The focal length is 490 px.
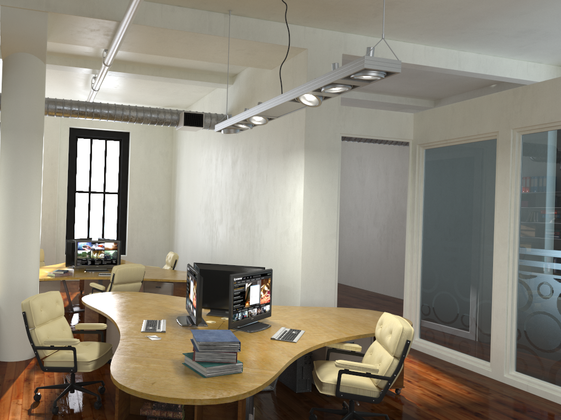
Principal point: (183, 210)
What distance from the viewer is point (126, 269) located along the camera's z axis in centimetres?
742

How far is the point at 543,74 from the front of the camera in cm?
783

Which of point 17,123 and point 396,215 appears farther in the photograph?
point 396,215

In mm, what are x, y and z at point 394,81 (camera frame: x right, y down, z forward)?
(3948, -2417, 9102)

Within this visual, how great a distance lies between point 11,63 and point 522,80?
25.3 feet

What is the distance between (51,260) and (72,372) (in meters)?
8.10

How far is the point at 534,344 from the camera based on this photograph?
17.6ft

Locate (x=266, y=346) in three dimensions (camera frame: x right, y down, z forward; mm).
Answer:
(703, 1161, 4110)

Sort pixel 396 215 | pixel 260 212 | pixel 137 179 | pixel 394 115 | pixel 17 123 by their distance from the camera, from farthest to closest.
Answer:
pixel 137 179 > pixel 396 215 > pixel 260 212 > pixel 394 115 > pixel 17 123

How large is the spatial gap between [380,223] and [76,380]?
9210 mm

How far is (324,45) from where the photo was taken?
21.9 ft

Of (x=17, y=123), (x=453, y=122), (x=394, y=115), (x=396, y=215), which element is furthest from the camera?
(x=396, y=215)

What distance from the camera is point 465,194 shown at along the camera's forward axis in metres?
6.29

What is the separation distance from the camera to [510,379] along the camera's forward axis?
554cm

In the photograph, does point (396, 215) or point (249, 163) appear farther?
point (396, 215)

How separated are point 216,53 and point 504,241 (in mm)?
4364

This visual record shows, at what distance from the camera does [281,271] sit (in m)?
7.12

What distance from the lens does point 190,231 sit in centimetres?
1140

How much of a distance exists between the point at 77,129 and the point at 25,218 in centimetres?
723

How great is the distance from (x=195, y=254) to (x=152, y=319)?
6.03m

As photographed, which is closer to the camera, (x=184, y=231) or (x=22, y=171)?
(x=22, y=171)

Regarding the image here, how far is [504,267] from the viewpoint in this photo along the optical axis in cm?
565

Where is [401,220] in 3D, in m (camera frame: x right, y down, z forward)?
(5.09, 0.25, 11.35)
